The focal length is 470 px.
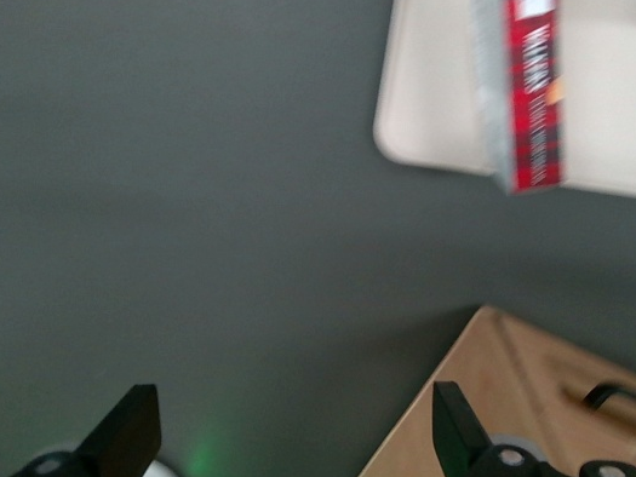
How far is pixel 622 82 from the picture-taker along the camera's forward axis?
0.419 metres

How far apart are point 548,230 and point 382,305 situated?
7.76 inches

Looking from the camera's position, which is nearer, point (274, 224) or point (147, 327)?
point (274, 224)

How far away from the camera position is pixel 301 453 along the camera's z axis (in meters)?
0.658

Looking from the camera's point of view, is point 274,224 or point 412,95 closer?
point 412,95

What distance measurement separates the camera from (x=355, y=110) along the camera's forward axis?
1.508 feet

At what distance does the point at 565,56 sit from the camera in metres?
0.416

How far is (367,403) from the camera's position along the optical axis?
60.8cm

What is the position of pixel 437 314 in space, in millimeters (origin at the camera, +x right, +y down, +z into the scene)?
(139, 88, 542)

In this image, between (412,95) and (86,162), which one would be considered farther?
(86,162)

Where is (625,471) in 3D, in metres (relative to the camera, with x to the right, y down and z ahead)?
(0.062, 0.047, 0.093)

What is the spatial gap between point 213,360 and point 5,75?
39.2 cm

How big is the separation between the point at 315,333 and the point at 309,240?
12.4 centimetres

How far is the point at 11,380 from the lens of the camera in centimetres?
65.7

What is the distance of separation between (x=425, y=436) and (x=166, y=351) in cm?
33.5

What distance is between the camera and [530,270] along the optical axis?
1.665 feet

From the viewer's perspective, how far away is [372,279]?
0.533 m

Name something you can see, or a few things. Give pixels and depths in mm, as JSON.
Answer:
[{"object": "tray", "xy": [420, 120], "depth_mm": 453}, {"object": "box", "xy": [532, 59], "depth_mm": 332}]
